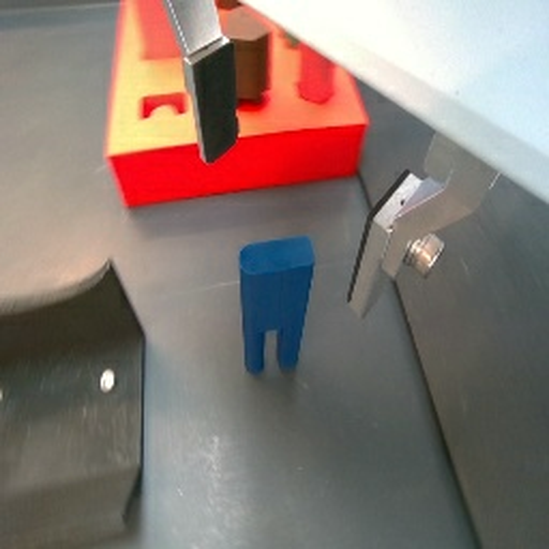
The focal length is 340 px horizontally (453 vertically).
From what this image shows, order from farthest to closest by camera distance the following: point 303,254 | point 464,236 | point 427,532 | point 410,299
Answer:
point 410,299 → point 464,236 → point 427,532 → point 303,254

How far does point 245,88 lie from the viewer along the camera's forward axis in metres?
0.290

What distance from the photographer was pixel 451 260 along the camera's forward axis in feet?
0.816

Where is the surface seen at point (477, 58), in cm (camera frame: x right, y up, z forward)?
(3.9, 3.0, 6.1)

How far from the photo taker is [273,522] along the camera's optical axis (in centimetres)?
21.0

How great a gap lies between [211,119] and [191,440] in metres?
0.164

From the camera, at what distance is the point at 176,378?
0.814ft

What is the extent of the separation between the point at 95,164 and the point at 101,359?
172 mm

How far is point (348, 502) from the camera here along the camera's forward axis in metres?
0.216

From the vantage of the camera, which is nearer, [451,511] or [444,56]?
[444,56]

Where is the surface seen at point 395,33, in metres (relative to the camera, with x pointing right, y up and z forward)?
(0.027, 0.038, 0.070)

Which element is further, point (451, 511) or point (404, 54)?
point (451, 511)

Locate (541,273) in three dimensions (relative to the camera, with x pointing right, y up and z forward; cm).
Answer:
(17.0, 0.1, 20.6)

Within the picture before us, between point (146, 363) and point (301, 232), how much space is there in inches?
6.17

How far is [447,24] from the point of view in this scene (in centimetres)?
6.4

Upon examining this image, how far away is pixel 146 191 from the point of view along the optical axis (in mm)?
309

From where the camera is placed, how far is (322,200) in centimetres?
32.7

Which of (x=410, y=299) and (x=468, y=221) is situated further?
(x=410, y=299)

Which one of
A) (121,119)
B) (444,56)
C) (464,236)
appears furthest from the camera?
(121,119)

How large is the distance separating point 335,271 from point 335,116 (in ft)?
0.348

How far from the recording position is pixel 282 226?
1.023 feet

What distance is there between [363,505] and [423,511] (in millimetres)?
39
